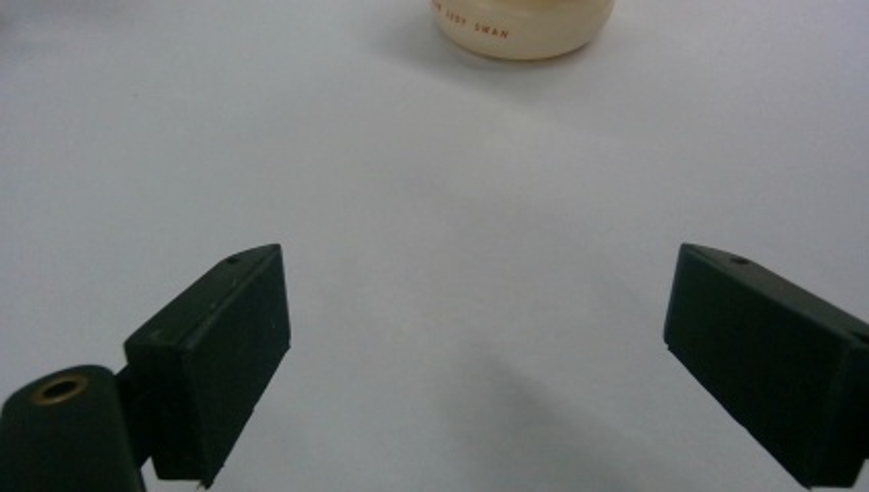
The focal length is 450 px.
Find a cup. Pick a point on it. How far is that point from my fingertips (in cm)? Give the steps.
Where the fingertips would meet: at (469, 271), depth ≈ 11.2 cm
Cup: at (525, 25), depth ≈ 22.0 cm
Ahead = object depth − fingertip depth = 22.0 − 11.2 = 10.8 cm
Right of the fingertips ≈ 3.7 cm
Down from the fingertips ≈ -11.6 cm
Straight-line distance = √(ahead² + right² + down²) = √(10.8² + 3.7² + (-11.6)²) = 16.3 cm
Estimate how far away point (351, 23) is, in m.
0.274
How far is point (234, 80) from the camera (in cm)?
24.4
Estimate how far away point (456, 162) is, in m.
0.199
